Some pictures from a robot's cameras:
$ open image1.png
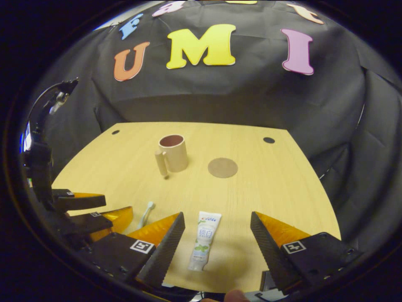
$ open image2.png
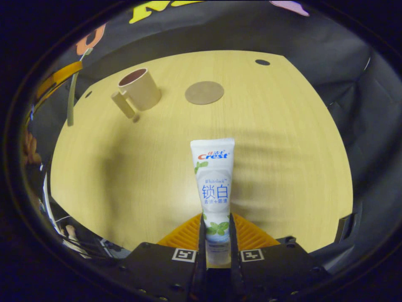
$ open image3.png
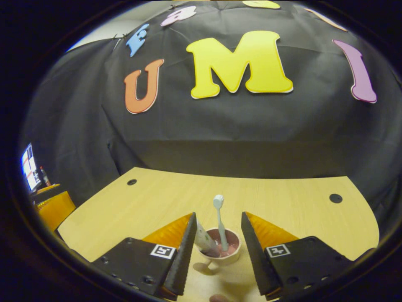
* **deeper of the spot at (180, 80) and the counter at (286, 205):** spot at (180, 80)
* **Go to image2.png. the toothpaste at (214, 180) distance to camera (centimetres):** 12.2
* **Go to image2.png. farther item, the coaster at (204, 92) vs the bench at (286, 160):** coaster
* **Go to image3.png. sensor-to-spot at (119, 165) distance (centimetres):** 82.8
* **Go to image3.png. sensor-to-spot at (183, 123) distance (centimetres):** 54.1
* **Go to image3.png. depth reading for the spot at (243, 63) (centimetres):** 35.5
